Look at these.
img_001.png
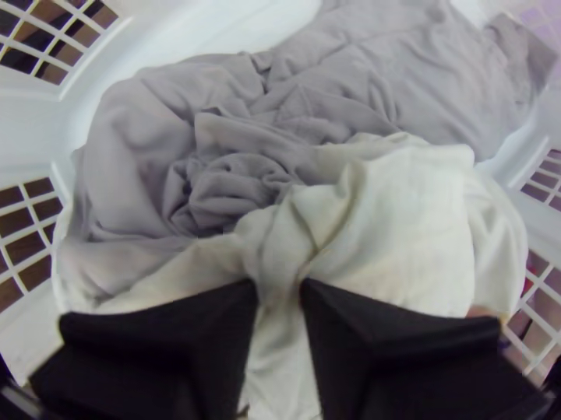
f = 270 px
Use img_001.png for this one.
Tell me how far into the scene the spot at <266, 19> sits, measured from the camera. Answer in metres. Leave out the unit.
0.17
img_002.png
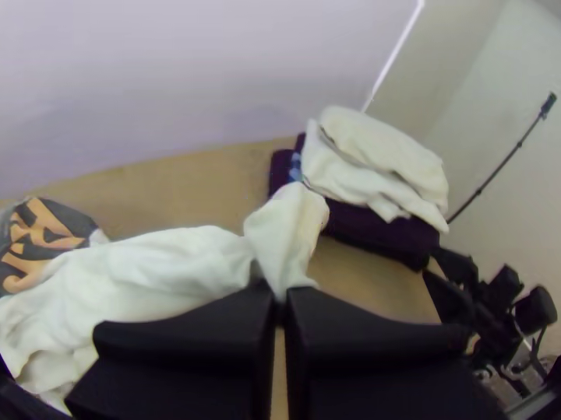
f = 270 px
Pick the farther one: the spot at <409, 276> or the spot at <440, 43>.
spot at <440, 43>
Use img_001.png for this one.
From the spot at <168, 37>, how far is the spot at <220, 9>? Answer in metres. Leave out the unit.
0.05
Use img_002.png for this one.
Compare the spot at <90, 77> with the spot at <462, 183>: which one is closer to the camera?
spot at <90, 77>
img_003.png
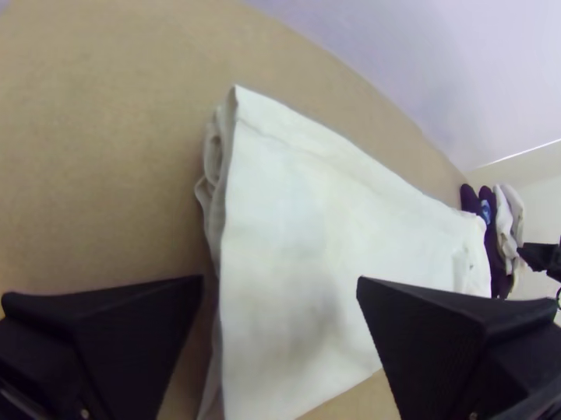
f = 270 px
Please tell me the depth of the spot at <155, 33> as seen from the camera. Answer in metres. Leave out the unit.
0.14
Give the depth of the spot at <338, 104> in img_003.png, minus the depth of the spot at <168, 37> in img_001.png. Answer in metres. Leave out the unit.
0.09
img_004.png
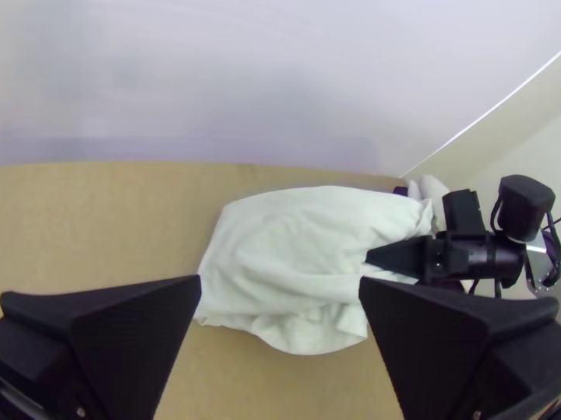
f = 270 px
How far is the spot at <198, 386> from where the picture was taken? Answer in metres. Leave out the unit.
0.30
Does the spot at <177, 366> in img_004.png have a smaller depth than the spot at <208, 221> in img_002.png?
yes
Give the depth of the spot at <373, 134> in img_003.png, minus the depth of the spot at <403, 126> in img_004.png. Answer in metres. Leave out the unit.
-0.48
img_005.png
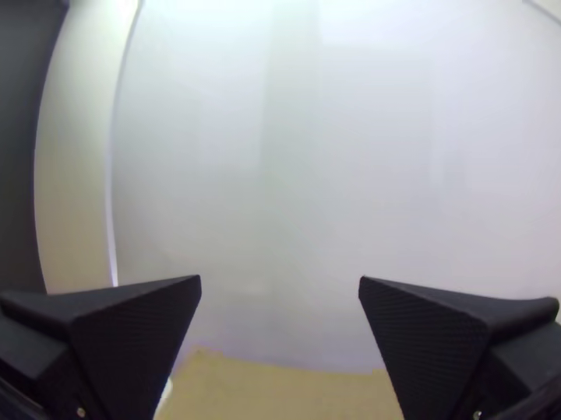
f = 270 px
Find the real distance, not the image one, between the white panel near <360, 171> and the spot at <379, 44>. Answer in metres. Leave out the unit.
0.34
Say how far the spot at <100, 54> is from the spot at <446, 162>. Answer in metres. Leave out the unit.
1.15
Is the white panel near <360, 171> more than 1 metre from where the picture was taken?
no
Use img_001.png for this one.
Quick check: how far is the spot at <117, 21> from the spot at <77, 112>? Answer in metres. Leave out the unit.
0.09
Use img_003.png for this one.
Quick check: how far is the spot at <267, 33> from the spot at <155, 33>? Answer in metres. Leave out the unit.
0.12
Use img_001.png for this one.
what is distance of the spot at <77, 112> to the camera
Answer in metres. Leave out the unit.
0.17
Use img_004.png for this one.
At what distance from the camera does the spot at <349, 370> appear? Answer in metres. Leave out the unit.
0.42
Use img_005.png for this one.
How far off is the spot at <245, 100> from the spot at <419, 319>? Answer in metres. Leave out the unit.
0.64
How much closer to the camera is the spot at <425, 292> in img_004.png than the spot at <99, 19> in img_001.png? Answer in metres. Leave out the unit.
0.06
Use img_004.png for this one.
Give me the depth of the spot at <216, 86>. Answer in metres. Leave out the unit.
0.46
